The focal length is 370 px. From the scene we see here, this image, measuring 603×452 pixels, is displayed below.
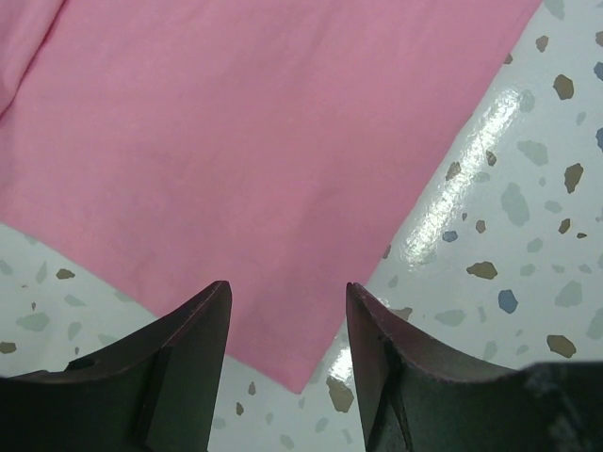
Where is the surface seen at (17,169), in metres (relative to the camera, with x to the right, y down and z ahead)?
(-0.194, -0.040, 0.243)

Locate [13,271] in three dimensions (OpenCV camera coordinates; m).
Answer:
(-0.199, 0.029, 0.246)

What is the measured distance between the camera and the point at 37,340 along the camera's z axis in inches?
9.73

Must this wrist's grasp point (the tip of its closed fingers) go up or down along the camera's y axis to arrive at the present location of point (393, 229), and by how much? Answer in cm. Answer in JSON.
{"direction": "up", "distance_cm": 2.4}

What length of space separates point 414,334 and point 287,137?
0.174 metres

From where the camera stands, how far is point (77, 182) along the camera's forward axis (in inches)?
9.53

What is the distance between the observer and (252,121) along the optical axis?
238 millimetres

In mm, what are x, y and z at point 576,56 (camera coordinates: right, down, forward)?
(170, -109, 230)

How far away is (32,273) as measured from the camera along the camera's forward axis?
246 millimetres

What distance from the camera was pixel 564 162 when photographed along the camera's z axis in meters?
0.232

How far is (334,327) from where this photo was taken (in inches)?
9.49

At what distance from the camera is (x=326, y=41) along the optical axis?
0.234 metres

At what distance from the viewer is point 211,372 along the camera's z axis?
4.57 inches

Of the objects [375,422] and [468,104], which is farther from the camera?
[468,104]

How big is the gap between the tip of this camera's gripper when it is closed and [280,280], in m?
0.094

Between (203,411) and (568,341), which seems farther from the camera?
(568,341)

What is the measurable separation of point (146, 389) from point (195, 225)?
0.591ft

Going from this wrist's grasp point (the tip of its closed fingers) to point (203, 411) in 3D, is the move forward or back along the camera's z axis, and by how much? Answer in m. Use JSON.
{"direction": "back", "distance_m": 0.040}

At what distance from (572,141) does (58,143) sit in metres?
0.335

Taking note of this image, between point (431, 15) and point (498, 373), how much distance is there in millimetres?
237

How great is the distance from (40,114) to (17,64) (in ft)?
0.117

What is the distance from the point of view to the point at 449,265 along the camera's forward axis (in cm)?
23.7

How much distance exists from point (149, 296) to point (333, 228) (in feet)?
0.427

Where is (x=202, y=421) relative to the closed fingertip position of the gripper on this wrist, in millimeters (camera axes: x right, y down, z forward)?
(-23, 32, -41)
